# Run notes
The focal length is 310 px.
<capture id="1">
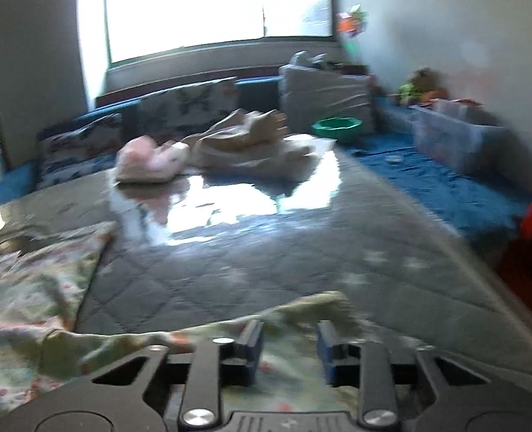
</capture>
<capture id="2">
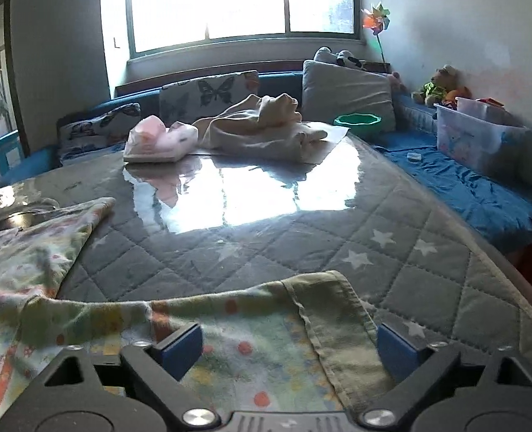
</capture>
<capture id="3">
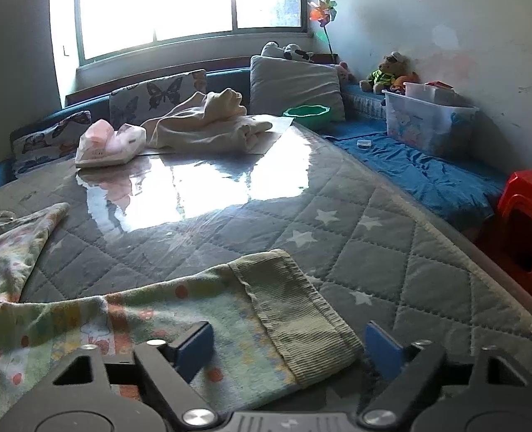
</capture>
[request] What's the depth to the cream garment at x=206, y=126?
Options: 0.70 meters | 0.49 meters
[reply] 0.49 meters
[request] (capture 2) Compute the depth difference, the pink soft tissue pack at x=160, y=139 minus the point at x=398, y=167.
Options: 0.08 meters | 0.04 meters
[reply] 0.08 meters
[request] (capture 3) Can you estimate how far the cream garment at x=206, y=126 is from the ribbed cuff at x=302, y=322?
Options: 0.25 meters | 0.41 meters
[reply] 0.41 meters
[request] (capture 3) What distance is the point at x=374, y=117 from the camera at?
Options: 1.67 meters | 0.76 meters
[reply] 1.67 meters
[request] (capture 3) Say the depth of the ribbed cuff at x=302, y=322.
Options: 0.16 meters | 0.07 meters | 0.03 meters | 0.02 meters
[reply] 0.16 meters
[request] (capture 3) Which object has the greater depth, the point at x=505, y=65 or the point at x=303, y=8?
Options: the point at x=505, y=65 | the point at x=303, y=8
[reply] the point at x=303, y=8
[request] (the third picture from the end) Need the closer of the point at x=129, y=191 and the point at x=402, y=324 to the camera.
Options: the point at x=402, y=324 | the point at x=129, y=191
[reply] the point at x=402, y=324
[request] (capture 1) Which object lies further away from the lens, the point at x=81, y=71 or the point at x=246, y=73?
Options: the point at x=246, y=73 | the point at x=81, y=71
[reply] the point at x=246, y=73
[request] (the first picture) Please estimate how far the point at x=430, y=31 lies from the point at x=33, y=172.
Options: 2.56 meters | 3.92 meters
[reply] 2.56 meters
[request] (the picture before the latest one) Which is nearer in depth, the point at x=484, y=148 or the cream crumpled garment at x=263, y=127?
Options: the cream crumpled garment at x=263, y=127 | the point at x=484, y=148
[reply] the cream crumpled garment at x=263, y=127
